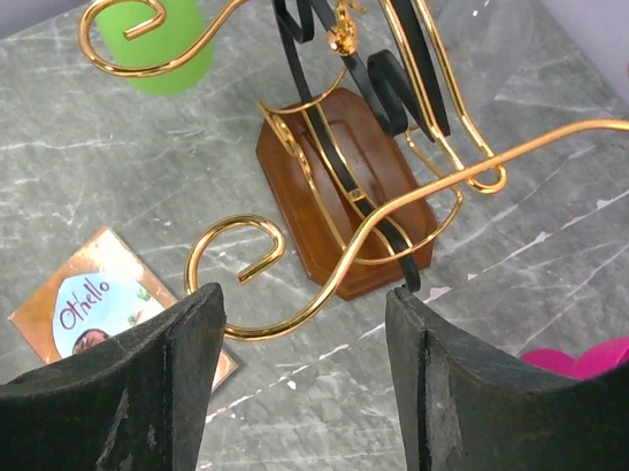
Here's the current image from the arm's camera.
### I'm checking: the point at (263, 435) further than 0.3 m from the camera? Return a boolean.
true

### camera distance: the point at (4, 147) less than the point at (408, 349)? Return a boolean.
false

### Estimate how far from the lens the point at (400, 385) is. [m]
0.122

